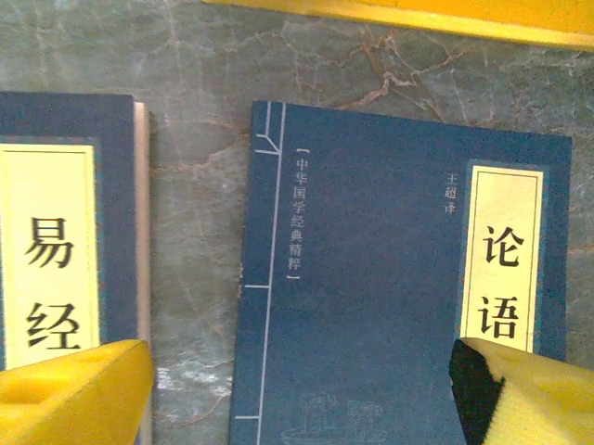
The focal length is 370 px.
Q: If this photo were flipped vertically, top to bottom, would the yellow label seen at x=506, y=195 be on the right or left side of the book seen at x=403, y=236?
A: Right
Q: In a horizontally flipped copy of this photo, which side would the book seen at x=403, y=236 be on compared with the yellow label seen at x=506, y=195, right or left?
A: Right
